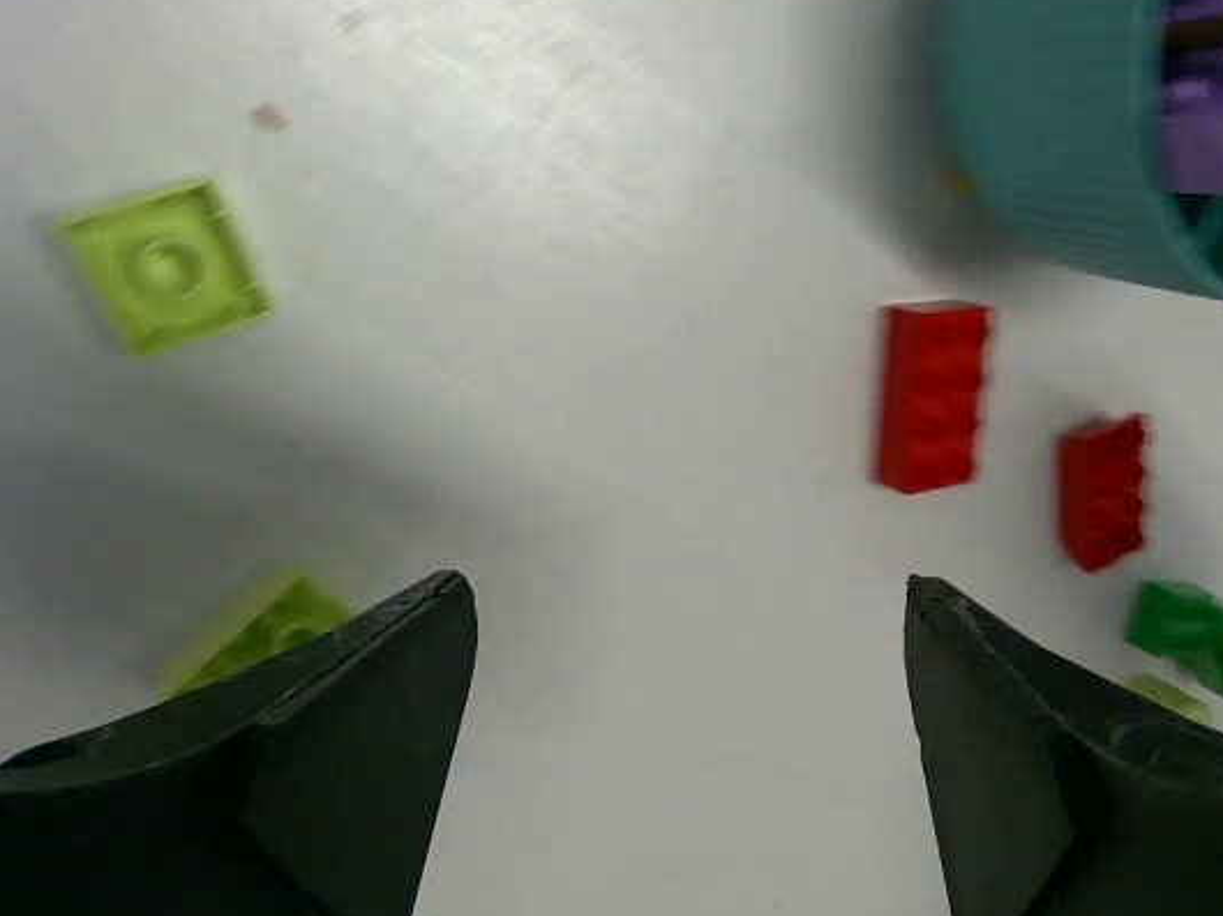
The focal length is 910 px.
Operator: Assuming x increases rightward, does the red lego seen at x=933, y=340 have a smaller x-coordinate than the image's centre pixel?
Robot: No
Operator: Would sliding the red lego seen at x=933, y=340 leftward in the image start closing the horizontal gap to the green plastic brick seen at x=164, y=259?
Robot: Yes
